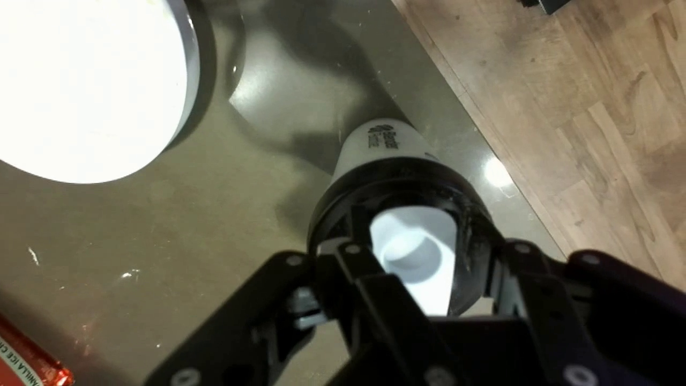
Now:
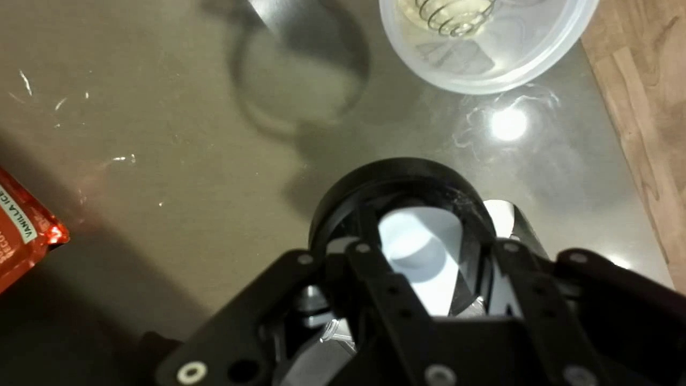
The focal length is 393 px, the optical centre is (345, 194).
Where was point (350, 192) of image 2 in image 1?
moved
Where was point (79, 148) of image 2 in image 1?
[82, 304]
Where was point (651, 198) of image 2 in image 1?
[647, 239]
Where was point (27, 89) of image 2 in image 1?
[34, 260]
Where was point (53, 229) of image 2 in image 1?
[59, 374]
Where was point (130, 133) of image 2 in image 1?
[128, 290]
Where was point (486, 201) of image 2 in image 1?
hidden
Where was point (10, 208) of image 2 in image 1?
[19, 367]
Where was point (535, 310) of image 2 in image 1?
on the gripper
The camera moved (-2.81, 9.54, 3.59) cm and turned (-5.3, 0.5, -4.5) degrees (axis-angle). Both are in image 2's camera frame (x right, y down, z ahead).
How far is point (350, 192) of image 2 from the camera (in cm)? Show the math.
Same point in image 1: it moved, so can't triangulate
Estimated depth ≈ 16.6 cm
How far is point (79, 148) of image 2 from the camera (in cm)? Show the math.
Same point in image 1: (82, 304)
Lens distortion: small
Corrected for the turn = (82, 304) rotated by (5.3, -0.5, 4.5) degrees = (76, 246)
Disparity in y = 246 − 148 = 98 px
Pixels from centre = 246 − 194 = 52 px
Depth = (focal length × move down − pixels from centre × move ahead) ÷ disparity = (393 × 9.54 − 52 × 3.59) ÷ 98 = (3749.22 − 186.68) ÷ 98 = 3562.54 ÷ 98 = 36.4 cm
